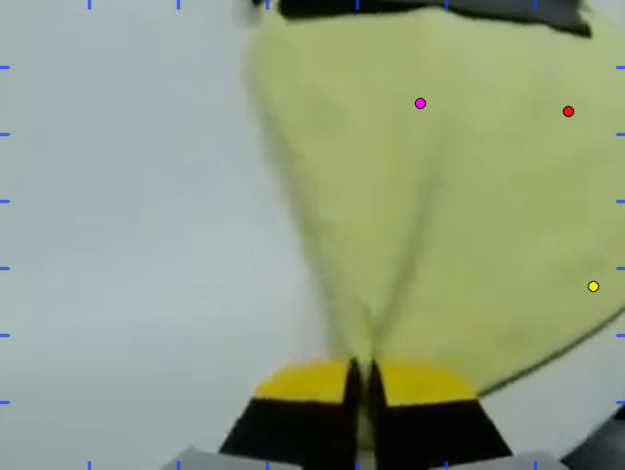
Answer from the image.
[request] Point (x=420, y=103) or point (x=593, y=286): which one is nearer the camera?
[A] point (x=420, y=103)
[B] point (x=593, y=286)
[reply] [B]
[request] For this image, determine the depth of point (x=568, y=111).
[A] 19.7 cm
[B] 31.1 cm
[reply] [A]
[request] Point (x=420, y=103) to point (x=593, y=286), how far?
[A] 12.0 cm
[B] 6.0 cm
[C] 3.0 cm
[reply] [A]
